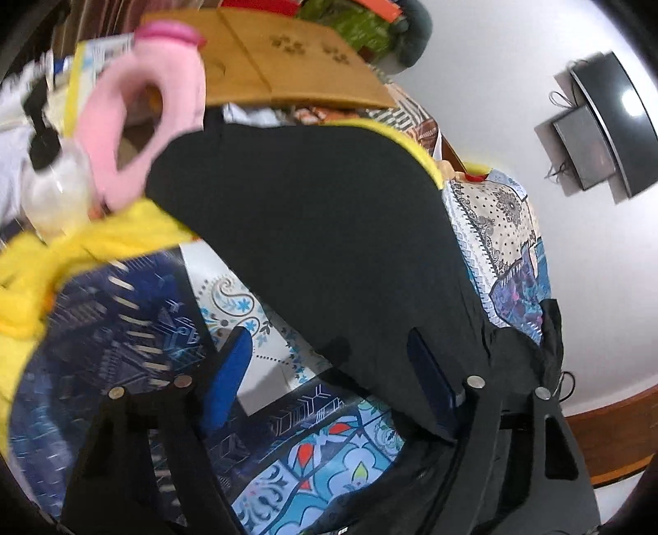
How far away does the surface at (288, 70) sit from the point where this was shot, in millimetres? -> About 310 mm
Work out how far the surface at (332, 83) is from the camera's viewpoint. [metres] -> About 0.366 m
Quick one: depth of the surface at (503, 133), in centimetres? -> About 98.1 cm
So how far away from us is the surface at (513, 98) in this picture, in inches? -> About 32.9 in
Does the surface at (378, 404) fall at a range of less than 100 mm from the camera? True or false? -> False
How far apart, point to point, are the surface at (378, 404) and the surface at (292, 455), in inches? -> About 3.2 in
